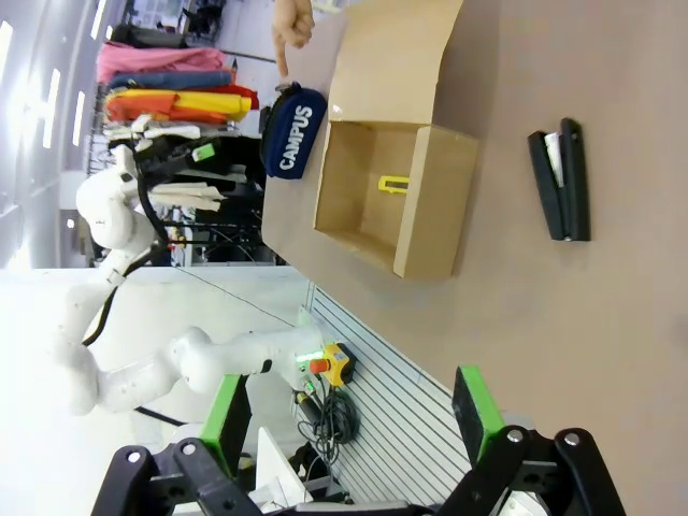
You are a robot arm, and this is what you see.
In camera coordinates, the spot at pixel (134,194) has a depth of 712 mm.
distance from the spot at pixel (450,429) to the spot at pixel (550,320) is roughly 387 mm
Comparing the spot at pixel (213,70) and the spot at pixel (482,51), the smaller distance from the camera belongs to the spot at pixel (482,51).
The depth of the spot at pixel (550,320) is 373 mm.
